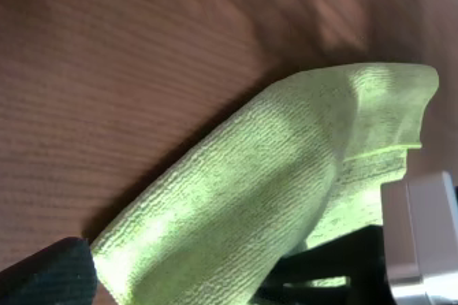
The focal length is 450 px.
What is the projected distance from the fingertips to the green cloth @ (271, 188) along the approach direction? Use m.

approximately 0.110 metres

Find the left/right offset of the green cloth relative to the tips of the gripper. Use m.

left 0.010 metres

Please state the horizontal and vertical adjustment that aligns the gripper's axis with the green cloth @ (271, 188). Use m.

left 0.010 metres, then down 0.062 metres

